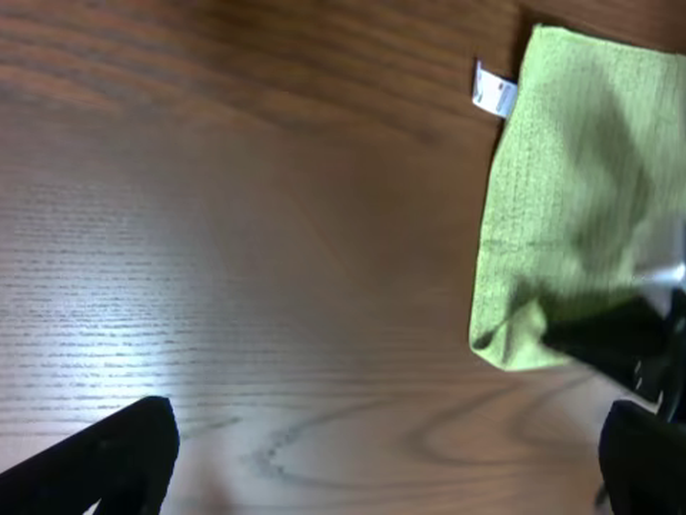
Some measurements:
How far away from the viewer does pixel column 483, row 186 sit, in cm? 31.2 cm, roughly.
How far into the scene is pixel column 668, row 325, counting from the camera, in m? Roughly 0.240 m.
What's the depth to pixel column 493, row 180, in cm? Close to 31.2 cm.
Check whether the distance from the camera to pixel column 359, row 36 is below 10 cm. no
